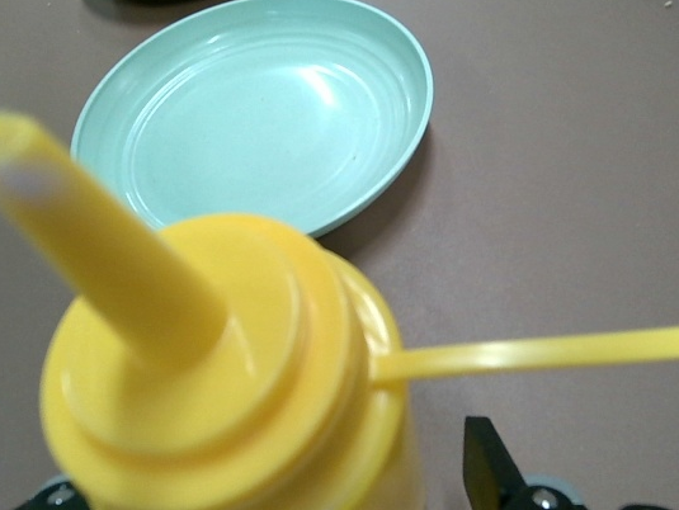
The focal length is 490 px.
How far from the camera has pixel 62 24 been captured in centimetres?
39.0

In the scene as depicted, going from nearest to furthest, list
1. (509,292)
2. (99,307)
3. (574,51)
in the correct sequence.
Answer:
(99,307), (509,292), (574,51)

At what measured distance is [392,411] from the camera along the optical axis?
0.086 meters

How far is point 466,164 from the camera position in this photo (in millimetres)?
255

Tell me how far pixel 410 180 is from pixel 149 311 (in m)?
0.205

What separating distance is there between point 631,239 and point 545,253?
40 mm

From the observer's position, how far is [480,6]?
1.057ft

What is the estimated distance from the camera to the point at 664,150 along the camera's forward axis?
0.788 feet

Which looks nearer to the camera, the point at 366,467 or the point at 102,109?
the point at 366,467

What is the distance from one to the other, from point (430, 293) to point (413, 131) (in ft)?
0.274

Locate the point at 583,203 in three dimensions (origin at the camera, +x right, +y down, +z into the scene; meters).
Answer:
(0.117, -0.025, 0.231)

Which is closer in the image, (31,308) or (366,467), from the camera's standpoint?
(366,467)

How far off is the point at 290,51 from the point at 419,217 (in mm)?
152

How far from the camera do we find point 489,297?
21.4cm

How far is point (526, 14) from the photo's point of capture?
12.25 inches

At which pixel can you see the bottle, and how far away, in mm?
[234,374], 70 mm

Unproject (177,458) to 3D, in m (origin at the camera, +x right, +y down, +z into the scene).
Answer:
(-0.022, 0.027, 0.067)

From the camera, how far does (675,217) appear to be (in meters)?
0.220
